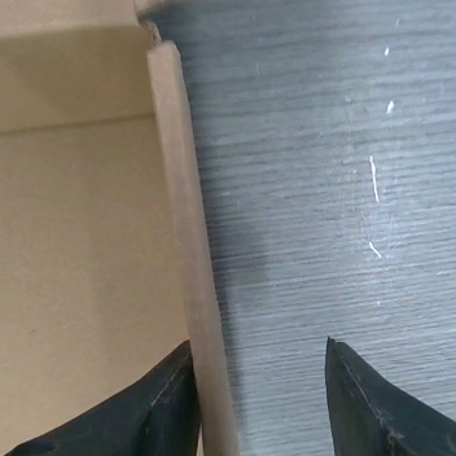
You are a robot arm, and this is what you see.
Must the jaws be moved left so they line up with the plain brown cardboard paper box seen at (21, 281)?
yep
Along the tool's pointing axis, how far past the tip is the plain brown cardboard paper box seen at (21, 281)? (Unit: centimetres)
3.5 cm from the fingertips.
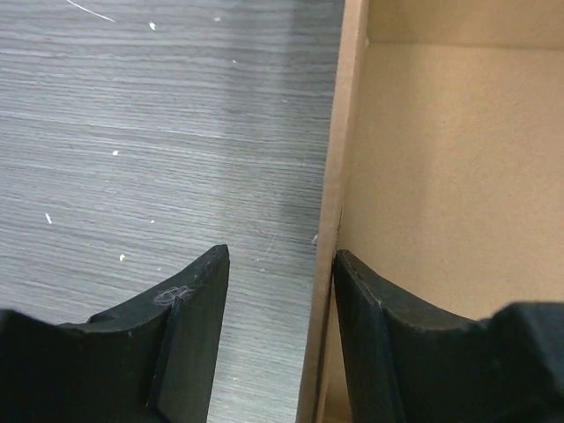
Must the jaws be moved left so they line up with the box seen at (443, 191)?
nope
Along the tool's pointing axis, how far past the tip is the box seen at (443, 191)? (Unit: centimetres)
3.4 cm from the fingertips.
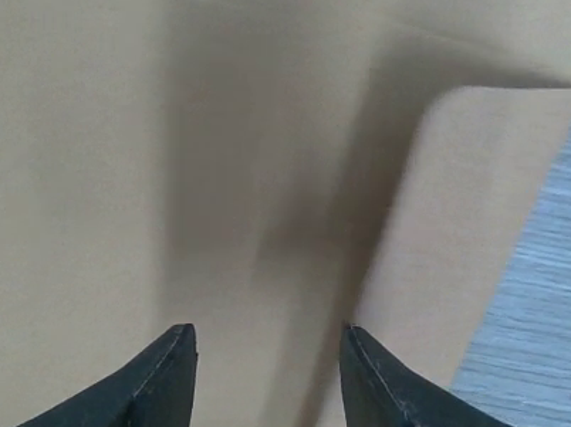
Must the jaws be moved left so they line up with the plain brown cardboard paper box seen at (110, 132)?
yep
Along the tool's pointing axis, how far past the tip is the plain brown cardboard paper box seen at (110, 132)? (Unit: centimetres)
5.7 cm from the fingertips.
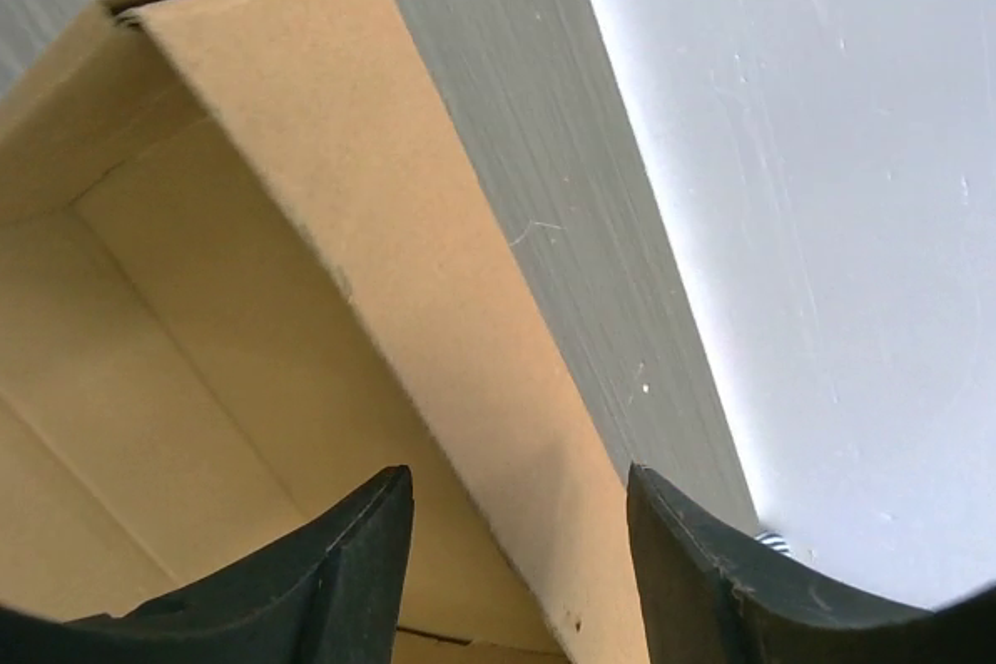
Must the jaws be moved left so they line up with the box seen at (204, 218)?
yep
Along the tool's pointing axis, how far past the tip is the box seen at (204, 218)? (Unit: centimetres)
10.3 cm from the fingertips.
